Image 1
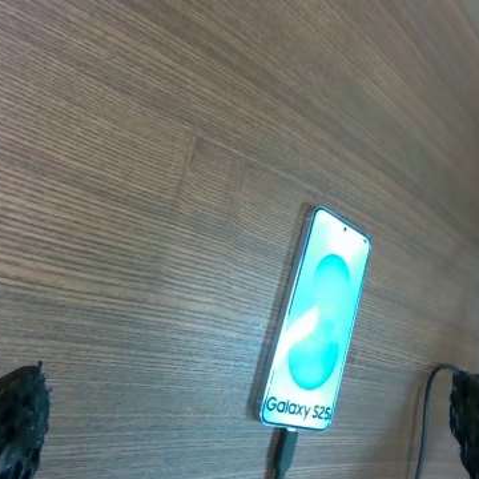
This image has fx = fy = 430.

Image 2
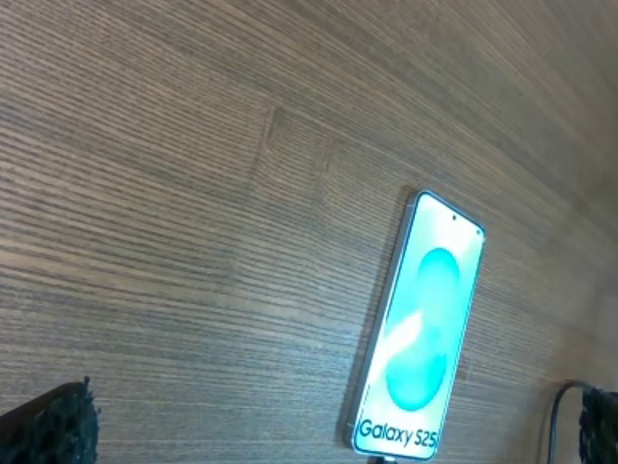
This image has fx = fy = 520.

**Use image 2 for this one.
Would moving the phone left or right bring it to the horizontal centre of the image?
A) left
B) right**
A

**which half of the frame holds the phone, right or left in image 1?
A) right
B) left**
A

